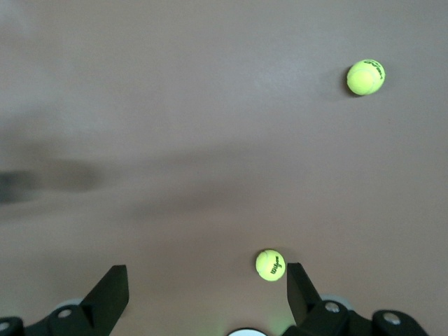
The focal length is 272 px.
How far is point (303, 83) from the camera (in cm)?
56.8
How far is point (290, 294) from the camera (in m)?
0.145
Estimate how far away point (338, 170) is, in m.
0.606
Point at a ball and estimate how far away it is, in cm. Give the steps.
Position in the image: (270, 264)
Edge pixels: (270, 249), (270, 281)
Apparent span = 281 - 249 = 32 px
Real span ≈ 7.1 cm
Depth = focal length · real span / apparent span = 272 · 7.1 / 32 = 60.3 cm
